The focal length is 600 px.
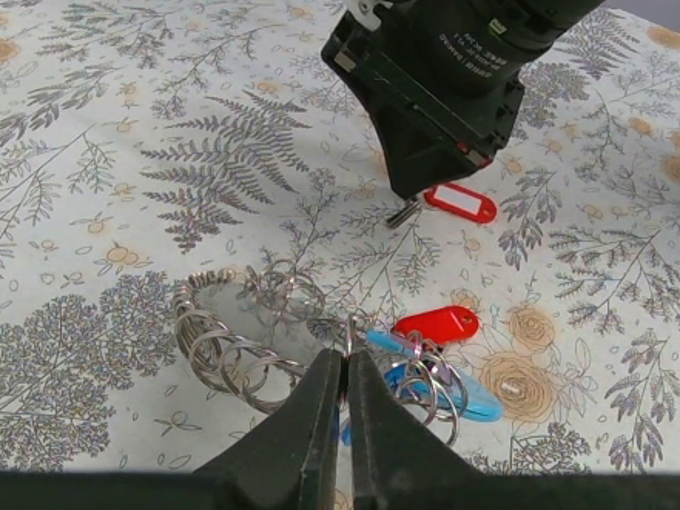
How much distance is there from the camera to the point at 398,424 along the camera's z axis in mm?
95

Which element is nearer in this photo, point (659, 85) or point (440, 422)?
point (440, 422)

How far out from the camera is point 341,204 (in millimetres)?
375

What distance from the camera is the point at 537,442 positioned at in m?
0.285

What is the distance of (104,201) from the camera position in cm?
35.1

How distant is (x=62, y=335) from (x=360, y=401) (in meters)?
0.230

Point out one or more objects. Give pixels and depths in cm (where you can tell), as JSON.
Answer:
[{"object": "blue tag", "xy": [475, 395]}, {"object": "keyring", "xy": [230, 356]}, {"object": "red-tagged key", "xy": [458, 202], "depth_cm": 38.7}]

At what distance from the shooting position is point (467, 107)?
0.939 ft

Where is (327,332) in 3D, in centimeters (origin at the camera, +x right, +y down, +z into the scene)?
(-0.6, 3.9, 30.1)

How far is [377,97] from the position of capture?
0.311 m

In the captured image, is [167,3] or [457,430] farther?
[167,3]

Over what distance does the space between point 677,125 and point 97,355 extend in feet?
1.544

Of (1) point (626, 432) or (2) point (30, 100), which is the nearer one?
(1) point (626, 432)

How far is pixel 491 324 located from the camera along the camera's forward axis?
12.96 inches

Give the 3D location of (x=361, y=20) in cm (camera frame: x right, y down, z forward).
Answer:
(1.0, -10.7, 27.8)

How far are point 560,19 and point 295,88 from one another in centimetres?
24.4

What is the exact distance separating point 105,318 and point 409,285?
0.530 feet

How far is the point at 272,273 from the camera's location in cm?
33.2
